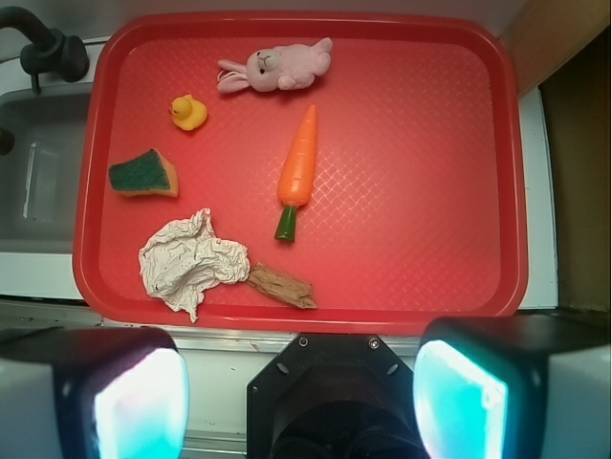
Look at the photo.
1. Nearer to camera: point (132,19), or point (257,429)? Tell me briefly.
Looks like point (257,429).
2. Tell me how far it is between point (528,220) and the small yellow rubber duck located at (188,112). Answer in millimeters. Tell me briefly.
Close to 339 millimetres.
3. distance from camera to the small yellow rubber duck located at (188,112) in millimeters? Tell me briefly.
The camera is 288 millimetres from the small yellow rubber duck located at (188,112).
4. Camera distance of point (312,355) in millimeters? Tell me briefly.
I'd say 270 millimetres.
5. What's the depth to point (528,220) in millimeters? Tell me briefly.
About 292 millimetres from the camera.
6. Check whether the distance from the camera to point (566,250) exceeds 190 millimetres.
Yes.
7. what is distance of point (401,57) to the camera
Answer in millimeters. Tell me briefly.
Maybe 307 millimetres.
